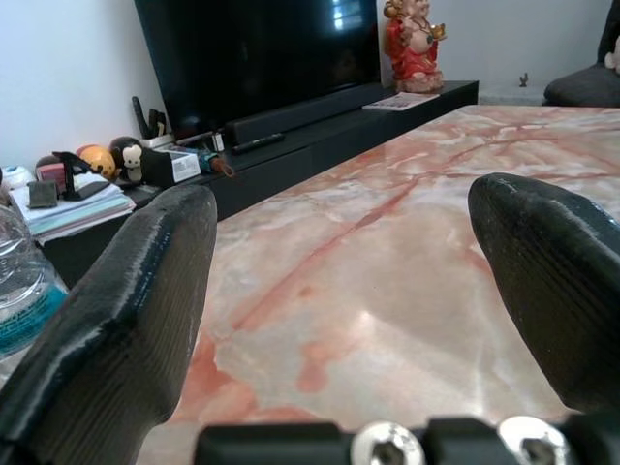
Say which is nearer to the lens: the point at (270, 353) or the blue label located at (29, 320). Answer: The blue label located at (29, 320)
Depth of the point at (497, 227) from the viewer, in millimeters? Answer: 87 mm
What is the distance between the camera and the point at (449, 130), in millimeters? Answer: 638 mm
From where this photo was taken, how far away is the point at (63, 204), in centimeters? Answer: 92.7 cm
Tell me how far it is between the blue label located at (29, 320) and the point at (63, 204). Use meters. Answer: 0.832 m
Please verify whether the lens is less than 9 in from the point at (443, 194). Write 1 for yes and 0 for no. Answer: 0
